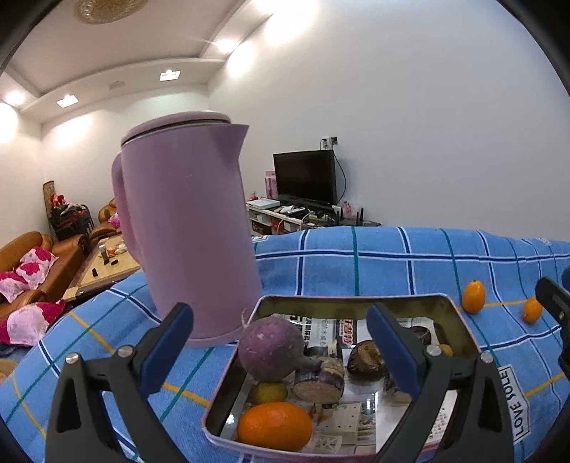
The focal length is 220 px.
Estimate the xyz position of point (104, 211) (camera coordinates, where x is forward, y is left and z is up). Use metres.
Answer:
(2.649, 2.784, 0.525)

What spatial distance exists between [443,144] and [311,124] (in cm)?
119.3

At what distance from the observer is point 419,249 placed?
0.27 meters

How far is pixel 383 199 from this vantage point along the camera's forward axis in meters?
1.43

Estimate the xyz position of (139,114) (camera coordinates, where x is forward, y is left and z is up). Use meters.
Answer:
(2.927, 2.606, 2.419)

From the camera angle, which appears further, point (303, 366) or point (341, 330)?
point (341, 330)

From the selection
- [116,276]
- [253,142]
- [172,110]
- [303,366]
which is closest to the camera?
[303,366]

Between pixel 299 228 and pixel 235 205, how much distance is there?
156.5 cm

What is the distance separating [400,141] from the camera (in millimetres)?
1165

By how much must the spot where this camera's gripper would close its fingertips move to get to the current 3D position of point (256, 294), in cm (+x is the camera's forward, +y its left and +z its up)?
(11.7, 2.5, -2.4)

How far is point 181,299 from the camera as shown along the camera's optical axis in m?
0.19

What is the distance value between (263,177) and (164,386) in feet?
8.92

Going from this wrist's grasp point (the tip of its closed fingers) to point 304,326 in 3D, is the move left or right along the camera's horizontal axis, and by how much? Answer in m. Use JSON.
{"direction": "right", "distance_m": 0.027}

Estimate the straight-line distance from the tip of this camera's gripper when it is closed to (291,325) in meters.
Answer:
0.04

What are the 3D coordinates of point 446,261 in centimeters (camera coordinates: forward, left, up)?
(24.9, -24.4, -2.6)

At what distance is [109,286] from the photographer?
1035mm

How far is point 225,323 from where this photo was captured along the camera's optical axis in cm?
21.2

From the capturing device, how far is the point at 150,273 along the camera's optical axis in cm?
19.1

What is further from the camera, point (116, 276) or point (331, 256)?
point (116, 276)

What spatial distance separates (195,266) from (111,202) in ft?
12.30

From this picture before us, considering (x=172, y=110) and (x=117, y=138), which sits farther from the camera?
(x=172, y=110)

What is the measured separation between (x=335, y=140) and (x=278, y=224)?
928 millimetres

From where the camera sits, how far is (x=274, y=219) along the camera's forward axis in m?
2.08

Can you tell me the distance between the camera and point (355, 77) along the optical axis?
47.96 inches

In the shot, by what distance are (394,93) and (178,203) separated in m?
1.57

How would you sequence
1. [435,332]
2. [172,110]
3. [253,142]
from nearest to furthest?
[435,332] < [253,142] < [172,110]

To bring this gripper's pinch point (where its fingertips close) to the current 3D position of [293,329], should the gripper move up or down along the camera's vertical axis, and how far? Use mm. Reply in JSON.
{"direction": "down", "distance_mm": 28}
